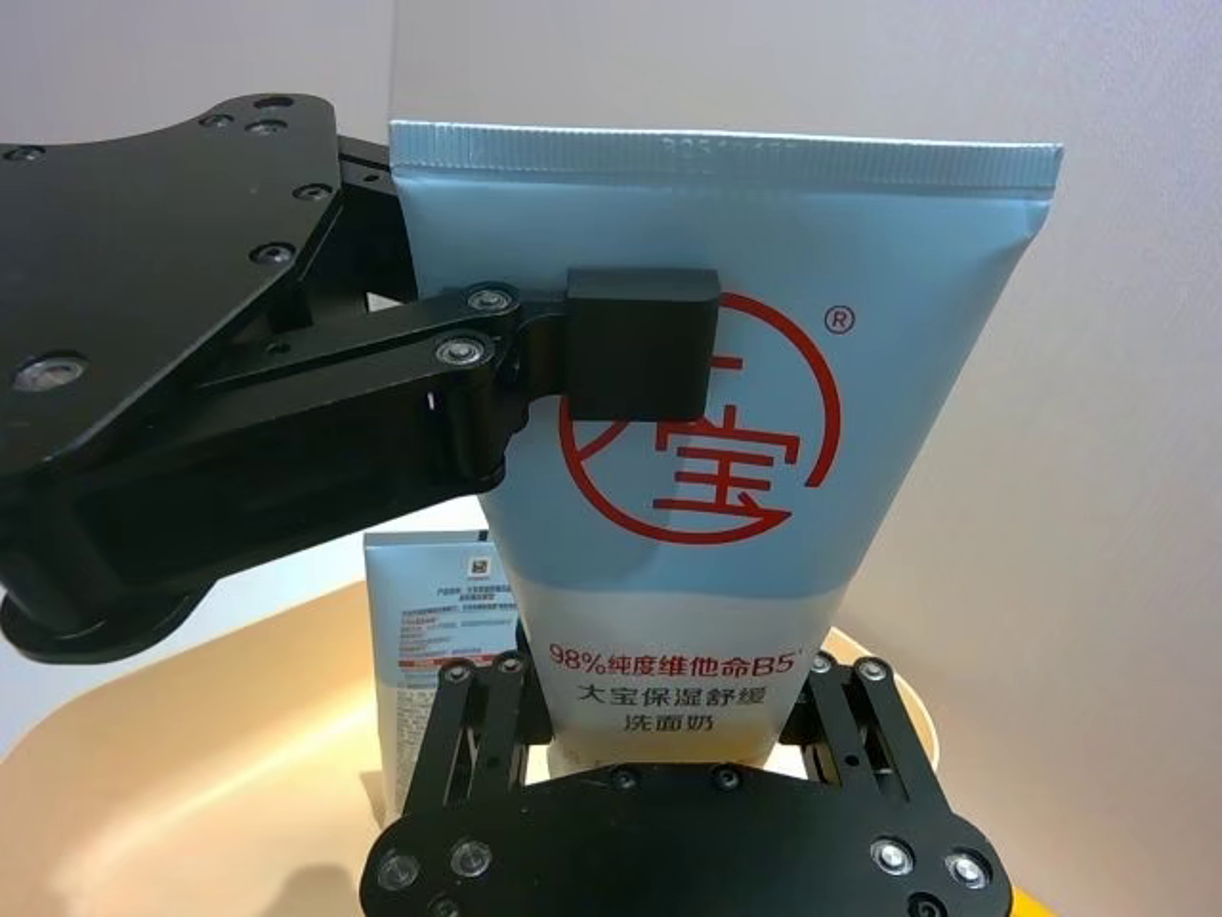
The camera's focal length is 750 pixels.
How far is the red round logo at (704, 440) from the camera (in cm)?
10.2
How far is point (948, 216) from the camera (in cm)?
8.2
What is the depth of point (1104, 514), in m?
0.315
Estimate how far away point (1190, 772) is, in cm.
31.6
